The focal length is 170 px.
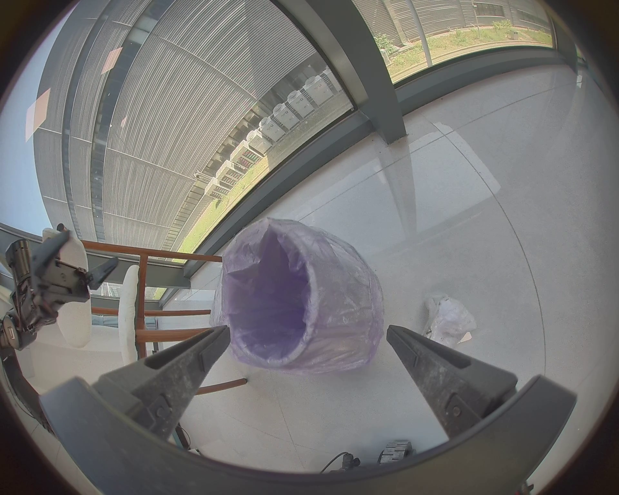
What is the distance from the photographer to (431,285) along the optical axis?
0.290 m

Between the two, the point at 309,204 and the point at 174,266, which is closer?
the point at 309,204

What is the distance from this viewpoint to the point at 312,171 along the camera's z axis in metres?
0.522

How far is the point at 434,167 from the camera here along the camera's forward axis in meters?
0.310

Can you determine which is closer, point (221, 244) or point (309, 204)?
point (309, 204)

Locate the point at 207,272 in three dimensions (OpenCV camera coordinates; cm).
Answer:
(-59.0, 13.8, 88.9)

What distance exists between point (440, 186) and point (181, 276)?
1438 mm

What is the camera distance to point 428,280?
11.68 inches

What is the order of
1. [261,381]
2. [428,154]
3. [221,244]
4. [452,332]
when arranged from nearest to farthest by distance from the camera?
[452,332] < [428,154] < [261,381] < [221,244]

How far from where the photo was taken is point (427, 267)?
0.302 m

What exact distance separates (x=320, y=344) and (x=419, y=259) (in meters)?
0.273

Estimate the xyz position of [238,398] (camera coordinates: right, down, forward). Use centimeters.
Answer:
(-32.3, 68.7, 57.7)

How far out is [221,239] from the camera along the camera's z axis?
0.756 meters

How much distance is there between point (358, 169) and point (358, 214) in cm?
13.5

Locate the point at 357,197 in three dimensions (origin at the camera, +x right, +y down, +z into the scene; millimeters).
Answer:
(130, -136, 422)

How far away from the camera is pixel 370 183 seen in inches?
15.96

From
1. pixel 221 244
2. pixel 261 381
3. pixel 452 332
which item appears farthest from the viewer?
pixel 221 244

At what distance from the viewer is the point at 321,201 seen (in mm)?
489

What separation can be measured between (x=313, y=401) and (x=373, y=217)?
544 mm

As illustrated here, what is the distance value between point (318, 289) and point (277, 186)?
0.469 meters

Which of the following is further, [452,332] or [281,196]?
[281,196]

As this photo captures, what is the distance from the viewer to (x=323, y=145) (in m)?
0.458

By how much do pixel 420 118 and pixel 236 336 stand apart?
0.662 meters
